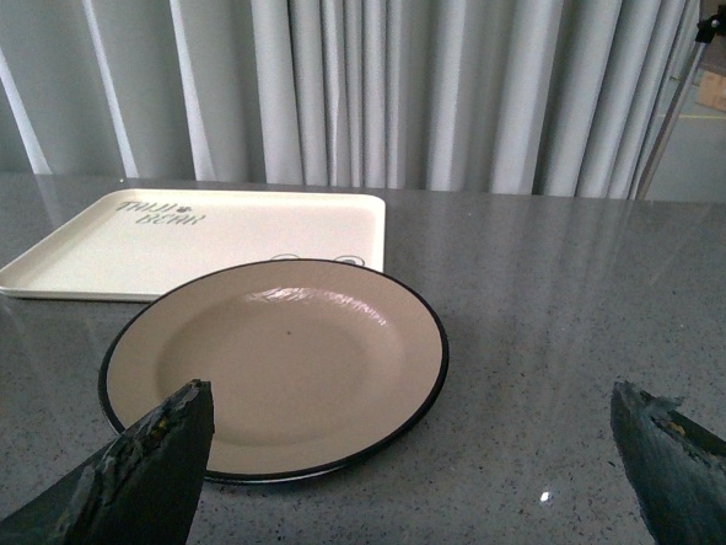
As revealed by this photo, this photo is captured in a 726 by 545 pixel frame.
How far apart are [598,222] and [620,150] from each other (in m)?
0.122

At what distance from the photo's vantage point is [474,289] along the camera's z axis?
47.9 centimetres

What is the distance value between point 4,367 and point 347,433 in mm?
286

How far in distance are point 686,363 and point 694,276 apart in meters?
0.168

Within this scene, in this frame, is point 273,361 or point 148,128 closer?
point 273,361

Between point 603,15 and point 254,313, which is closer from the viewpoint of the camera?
point 254,313

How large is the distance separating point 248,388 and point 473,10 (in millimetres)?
536

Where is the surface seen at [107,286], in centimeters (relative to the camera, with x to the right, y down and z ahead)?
(-25.1, 1.3, 47.6)

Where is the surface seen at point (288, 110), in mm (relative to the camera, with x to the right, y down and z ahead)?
(-105, -227, 689)

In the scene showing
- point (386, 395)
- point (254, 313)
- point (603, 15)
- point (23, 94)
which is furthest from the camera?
point (23, 94)

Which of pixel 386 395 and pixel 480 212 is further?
pixel 480 212

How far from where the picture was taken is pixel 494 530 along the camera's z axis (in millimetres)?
259

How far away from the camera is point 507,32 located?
2.096 feet

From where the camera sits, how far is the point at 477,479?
28.7 centimetres

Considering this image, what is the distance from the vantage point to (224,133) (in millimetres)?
719

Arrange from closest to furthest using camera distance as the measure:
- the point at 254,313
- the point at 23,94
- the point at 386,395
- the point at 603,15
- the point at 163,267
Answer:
the point at 386,395, the point at 254,313, the point at 163,267, the point at 603,15, the point at 23,94

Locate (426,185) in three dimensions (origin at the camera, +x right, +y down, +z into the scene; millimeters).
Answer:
(96, -131, 743)

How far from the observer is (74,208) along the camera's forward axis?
64.4cm

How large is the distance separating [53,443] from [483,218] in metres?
0.515

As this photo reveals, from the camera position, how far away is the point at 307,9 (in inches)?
24.42

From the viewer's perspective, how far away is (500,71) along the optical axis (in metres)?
0.665

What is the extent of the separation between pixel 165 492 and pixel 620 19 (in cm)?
71.0

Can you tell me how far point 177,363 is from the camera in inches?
13.07
